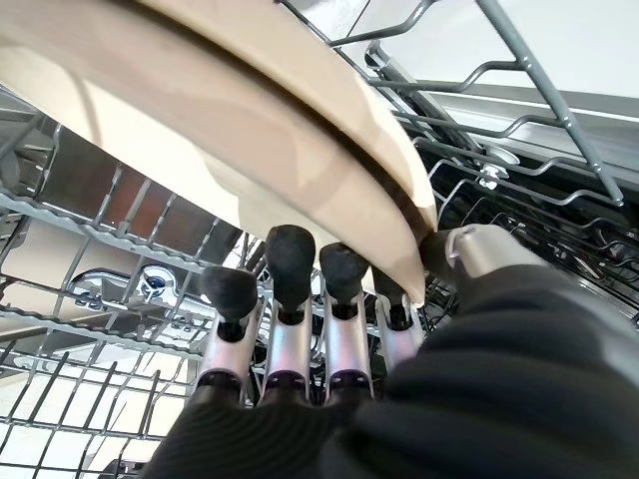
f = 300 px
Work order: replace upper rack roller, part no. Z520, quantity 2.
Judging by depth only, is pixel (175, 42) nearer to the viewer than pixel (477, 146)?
Yes

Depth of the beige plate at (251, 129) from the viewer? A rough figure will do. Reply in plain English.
From the lens, the beige plate at (251, 129) is about 6 cm away.

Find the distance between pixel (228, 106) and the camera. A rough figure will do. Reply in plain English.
In camera coordinates, pixel (228, 106) has a depth of 6 cm.

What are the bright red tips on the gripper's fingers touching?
The tips of the gripper's fingers are black, not bright red.

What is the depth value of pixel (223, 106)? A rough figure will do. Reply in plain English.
From where the picture was taken, pixel (223, 106) is about 6 cm away.

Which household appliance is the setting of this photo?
Dishwasher

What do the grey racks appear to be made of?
They appear to be made of metal wire.

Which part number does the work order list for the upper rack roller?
Part no. Z520

